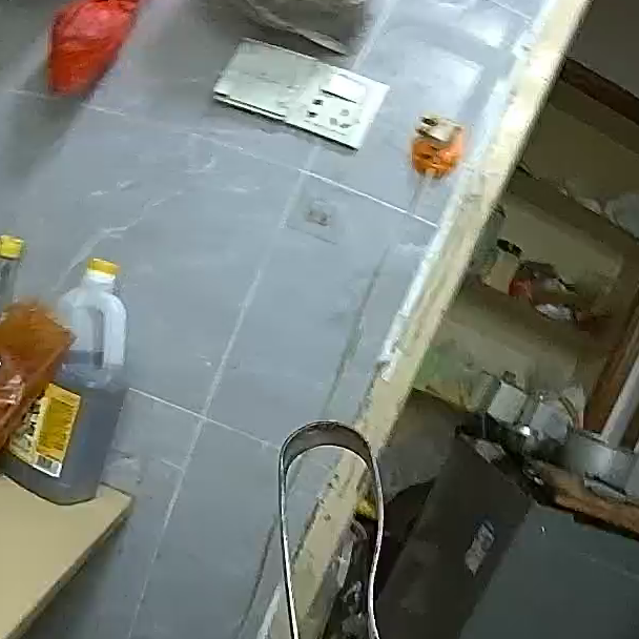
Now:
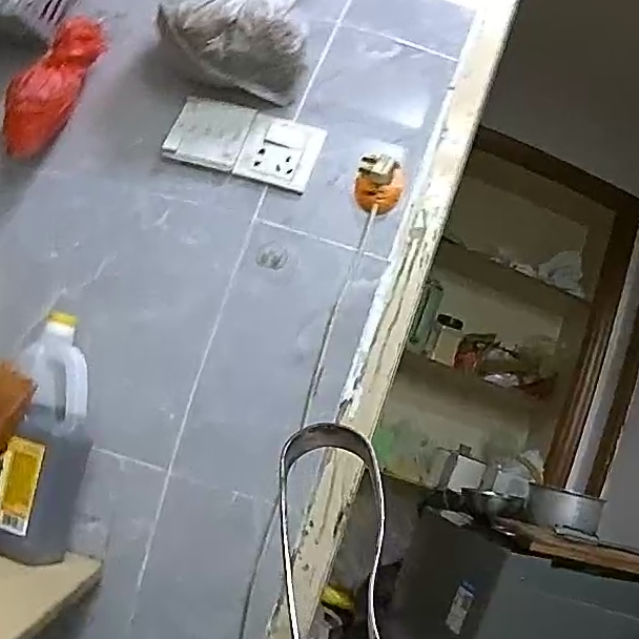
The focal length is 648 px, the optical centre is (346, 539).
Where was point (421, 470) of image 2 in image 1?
[463, 392]
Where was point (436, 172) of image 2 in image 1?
[500, 137]
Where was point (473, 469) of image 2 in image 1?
[514, 397]
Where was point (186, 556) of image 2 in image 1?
[213, 498]
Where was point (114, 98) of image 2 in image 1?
[166, 34]
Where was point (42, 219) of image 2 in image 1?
[88, 156]
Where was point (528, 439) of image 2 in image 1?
[574, 373]
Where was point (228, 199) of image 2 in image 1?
[280, 149]
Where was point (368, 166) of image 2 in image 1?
[427, 128]
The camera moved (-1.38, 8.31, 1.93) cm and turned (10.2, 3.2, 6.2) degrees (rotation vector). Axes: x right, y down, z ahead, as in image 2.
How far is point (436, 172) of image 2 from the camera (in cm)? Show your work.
In image 1: (500, 137)
Lens distortion: too large to triangulate
Depth by eye: about 66.1 cm
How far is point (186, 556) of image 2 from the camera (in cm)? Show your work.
In image 1: (213, 498)
Lens distortion: small
With the camera's turn undone = (213, 498) rotated by (-10.2, -3.2, -6.2) degrees = (176, 631)
Parallax in y = 631 - 556 = 75 px
Pixels from centre = 631 - 539 = 92 px
Depth = (focal length * move down - pixels from centre * move ahead) / parallax = (648 * 8.31 - 92 * 1.93) / 75 = (5384.88 - 177.56) / 75 = 5207.32 / 75 = 69.4 cm
